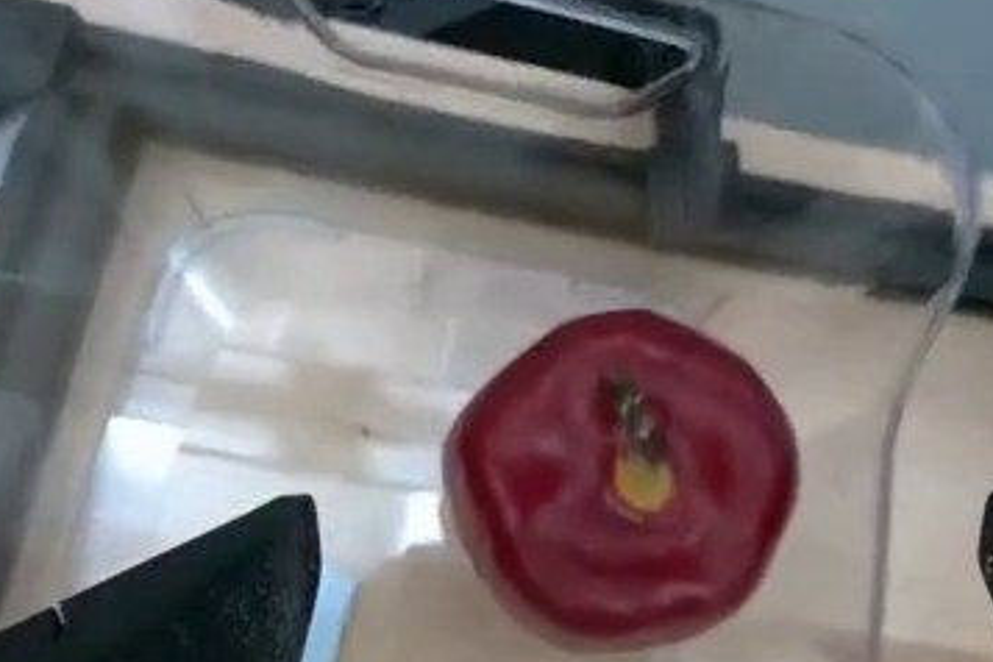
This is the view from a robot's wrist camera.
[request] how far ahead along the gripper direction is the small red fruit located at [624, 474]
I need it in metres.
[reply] 0.045 metres
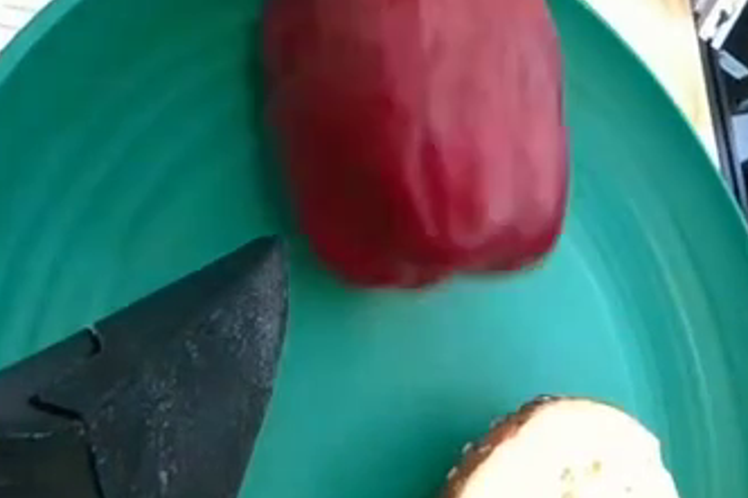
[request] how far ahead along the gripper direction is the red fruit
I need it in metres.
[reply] 0.032 metres
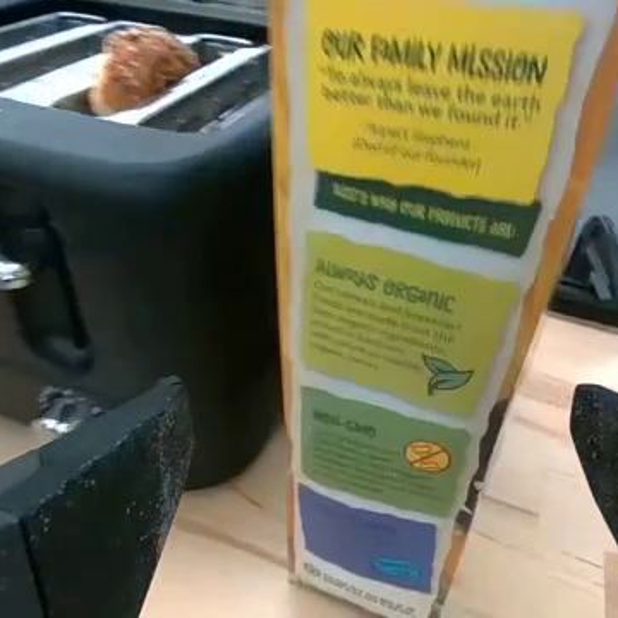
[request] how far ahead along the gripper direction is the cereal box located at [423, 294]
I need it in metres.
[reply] 0.025 metres
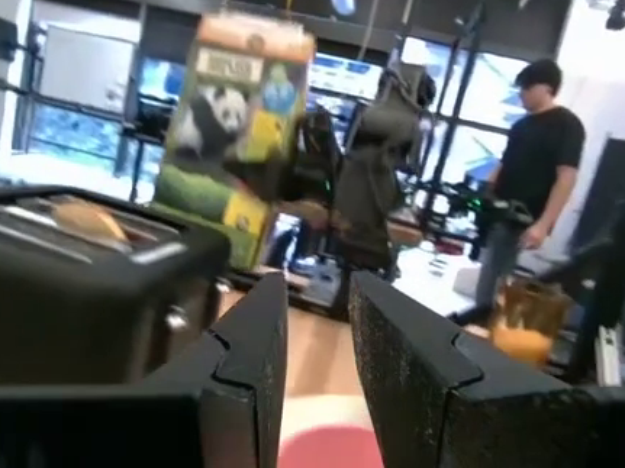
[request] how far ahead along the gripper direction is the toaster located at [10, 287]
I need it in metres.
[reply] 0.160 metres
